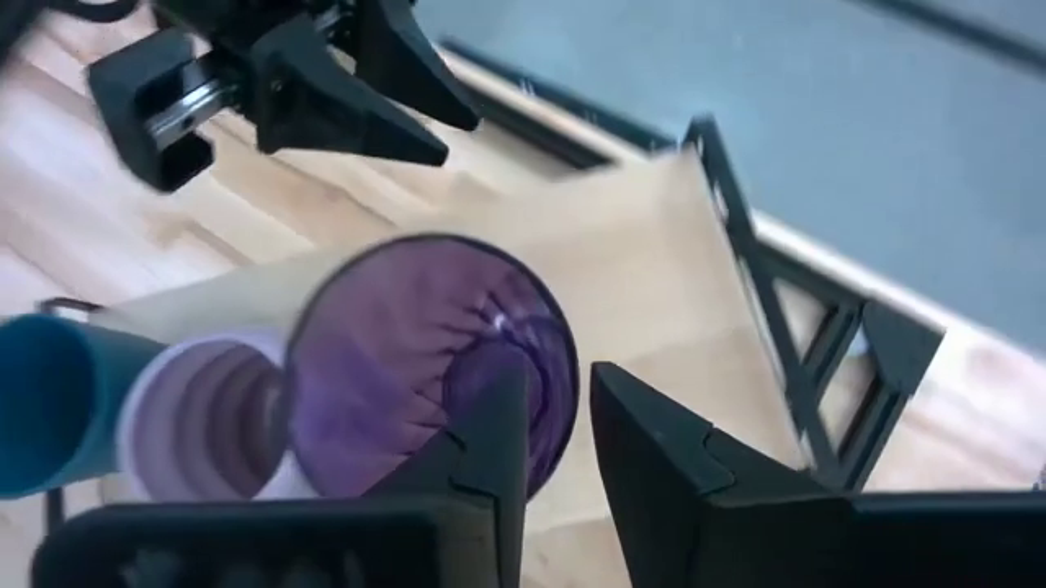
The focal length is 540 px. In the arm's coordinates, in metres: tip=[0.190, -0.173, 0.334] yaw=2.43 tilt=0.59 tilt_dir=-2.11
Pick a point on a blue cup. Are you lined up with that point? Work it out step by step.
Blue cup: pixel (71, 361)
Where the gripper would land: (581, 407)
Error right in the image ≈ -0.256 m
Error up in the image ≈ 0.020 m
Image right, in the arm's axes = (cos(yaw), sin(yaw)) = (cos(2.43), sin(2.43)) = (-0.757, 0.653)
Image up, in the arm's axes = (-sin(yaw), cos(yaw)) = (-0.653, -0.757)
Move = error right × image right + error up × image up = -0.256 × (-0.757, 0.653) + 0.020 × (-0.653, -0.757) = (0.181, -0.182) m
New position = tip + move = (0.190, -0.173) + (0.181, -0.182) = (0.371, -0.355) m
Length of the move = √(0.181² + (-0.182)²) = 0.257 m
Lined up (within 0.02 m)? 0.257 ≥ 0.02, so no
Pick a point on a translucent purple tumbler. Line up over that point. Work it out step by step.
Translucent purple tumbler: pixel (433, 316)
Where the gripper would land: (581, 407)
Error right in the image ≈ -0.042 m
Error up in the image ≈ 0.022 m
Image right, in the arm's axes = (cos(yaw), sin(yaw)) = (cos(2.43), sin(2.43)) = (-0.757, 0.653)
Image up, in the arm's axes = (-sin(yaw), cos(yaw)) = (-0.653, -0.757)
Move = error right × image right + error up × image up = -0.042 × (-0.757, 0.653) + 0.022 × (-0.653, -0.757) = (0.017, -0.044) m
New position = tip + move = (0.190, -0.173) + (0.017, -0.044) = (0.207, -0.217) m
Length of the move = √(0.017² + (-0.044)²) = 0.047 m
Lined up already (within 0.02 m)? 0.047 ≥ 0.02, so no
